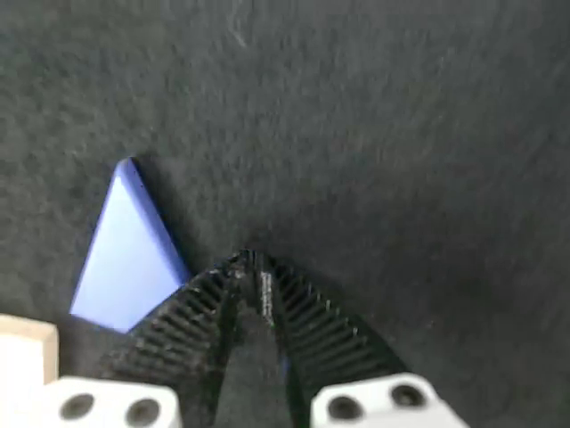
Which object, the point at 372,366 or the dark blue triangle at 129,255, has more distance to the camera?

The dark blue triangle at 129,255.

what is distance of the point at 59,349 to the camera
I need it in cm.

12.7 cm.

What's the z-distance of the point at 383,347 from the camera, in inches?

3.5 in.

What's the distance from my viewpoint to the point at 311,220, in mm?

112 mm.

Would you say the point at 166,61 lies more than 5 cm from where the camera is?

Yep.

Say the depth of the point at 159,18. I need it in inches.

3.7 in.

